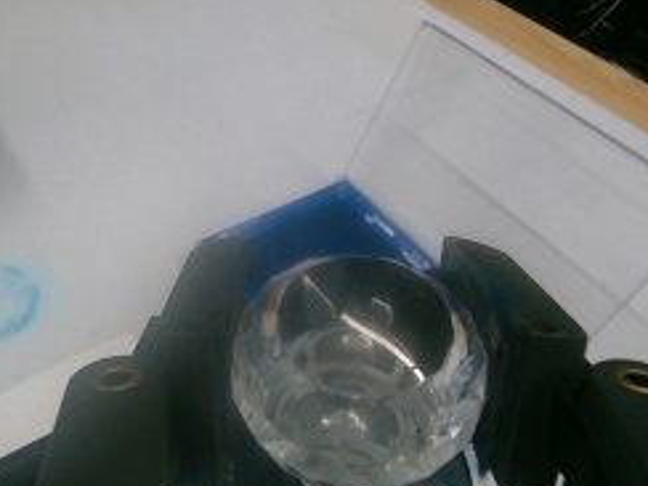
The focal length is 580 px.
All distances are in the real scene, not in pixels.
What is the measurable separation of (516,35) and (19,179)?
1.334 ft

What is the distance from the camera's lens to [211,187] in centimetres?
30.3

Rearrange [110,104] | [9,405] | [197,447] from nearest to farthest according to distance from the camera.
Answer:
[197,447] → [9,405] → [110,104]

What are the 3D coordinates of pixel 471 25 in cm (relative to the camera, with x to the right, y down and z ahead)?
(12.4, -18.4, 50.3)

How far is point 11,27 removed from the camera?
0.385 metres

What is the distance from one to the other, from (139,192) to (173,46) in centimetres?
14.6

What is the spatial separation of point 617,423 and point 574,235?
18.9 cm

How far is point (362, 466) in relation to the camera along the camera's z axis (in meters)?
0.079

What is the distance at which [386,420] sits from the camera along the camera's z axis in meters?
0.080

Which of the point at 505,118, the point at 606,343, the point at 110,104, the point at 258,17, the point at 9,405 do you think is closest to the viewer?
the point at 9,405

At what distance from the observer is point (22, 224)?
0.270m

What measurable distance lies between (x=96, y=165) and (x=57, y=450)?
27.0 cm

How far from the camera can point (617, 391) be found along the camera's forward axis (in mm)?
70

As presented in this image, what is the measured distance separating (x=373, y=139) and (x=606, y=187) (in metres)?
0.107

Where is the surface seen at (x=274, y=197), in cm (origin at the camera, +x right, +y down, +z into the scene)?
(-2.6, -2.4, 30.4)

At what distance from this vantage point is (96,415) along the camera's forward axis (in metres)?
0.064

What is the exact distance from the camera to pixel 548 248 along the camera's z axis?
9.93 inches

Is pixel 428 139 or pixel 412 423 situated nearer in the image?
pixel 412 423

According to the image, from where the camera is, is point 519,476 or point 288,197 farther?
point 288,197

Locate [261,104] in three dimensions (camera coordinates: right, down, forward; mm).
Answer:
(-39, -85, 359)

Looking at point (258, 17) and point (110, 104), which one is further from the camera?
point (258, 17)

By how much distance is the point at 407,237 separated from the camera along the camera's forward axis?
0.271 m

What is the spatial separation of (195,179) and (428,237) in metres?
0.126
